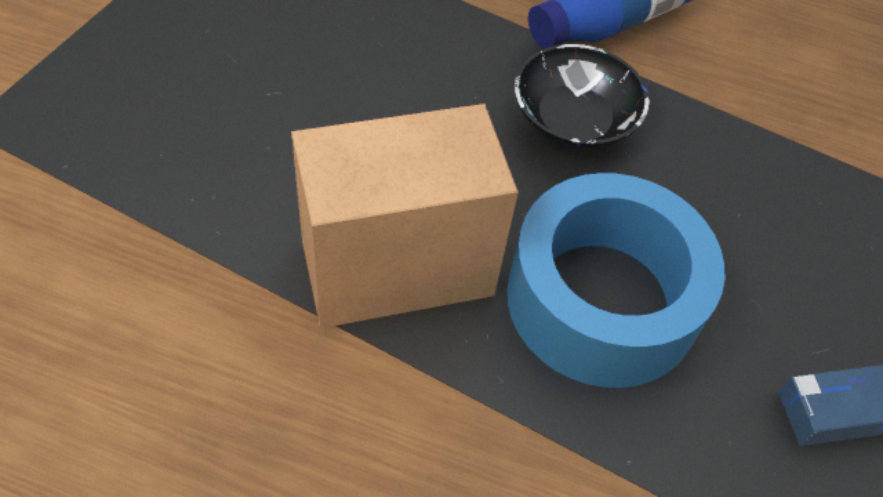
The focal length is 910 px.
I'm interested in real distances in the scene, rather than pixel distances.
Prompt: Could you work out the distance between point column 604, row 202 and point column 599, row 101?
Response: about 12 centimetres

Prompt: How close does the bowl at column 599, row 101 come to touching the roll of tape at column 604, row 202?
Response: about 4 centimetres

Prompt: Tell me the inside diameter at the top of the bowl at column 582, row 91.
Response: about 8 centimetres

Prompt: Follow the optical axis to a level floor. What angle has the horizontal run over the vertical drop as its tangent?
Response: about 34 deg

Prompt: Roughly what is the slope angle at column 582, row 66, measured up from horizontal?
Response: about 46 deg

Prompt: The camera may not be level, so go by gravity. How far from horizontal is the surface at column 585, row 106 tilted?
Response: about 0 deg

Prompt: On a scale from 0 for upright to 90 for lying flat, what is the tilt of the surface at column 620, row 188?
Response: about 90 deg

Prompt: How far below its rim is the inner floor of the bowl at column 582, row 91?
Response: about 2 centimetres

